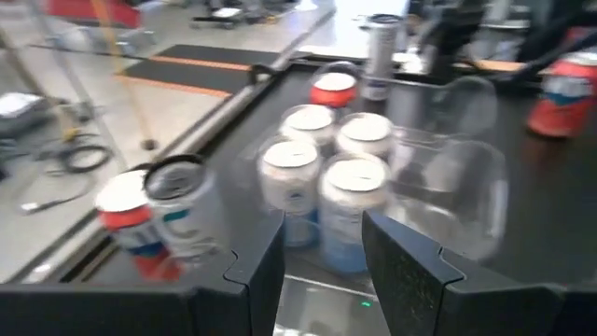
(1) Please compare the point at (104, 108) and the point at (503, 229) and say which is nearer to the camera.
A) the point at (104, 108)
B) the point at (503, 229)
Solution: B) the point at (503, 229)
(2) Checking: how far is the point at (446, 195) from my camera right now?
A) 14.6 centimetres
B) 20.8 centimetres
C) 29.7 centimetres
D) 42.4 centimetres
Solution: D) 42.4 centimetres
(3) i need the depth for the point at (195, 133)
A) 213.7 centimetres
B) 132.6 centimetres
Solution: A) 213.7 centimetres
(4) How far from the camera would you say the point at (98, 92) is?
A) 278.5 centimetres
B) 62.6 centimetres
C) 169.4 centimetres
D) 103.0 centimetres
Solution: A) 278.5 centimetres
